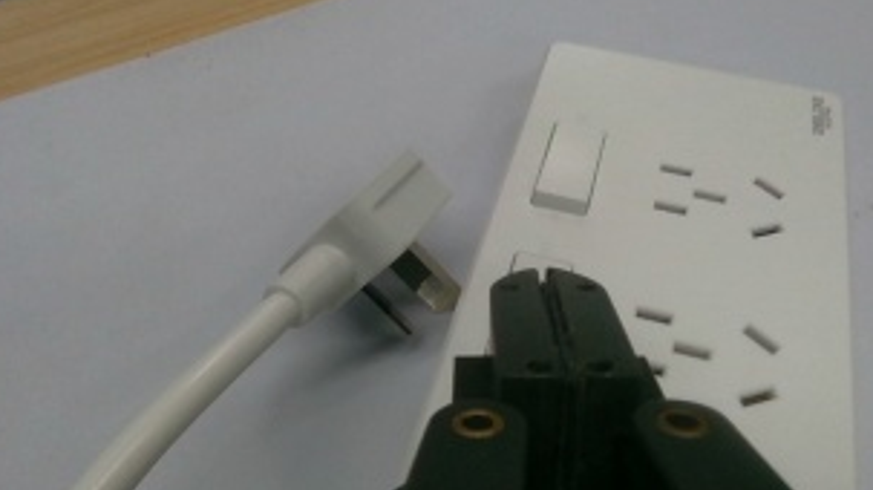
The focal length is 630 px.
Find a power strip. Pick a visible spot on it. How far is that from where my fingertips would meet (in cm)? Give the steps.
Where the fingertips would meet: pixel (532, 330), depth: about 11.4 cm
Power strip: pixel (669, 194), depth: about 15.6 cm
Ahead = object depth - fingertip depth = 15.6 - 11.4 = 4.2 cm
Right of the fingertips: about 3.8 cm
Down from the fingertips: about -3.1 cm
Total distance = sqrt(ahead^2 + right^2 + down^2) = sqrt(4.2^2 + 3.8^2 + (-3.1)^2) = 6.5 cm
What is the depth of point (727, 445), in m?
0.068
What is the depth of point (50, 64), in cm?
24.8
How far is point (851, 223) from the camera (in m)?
0.182
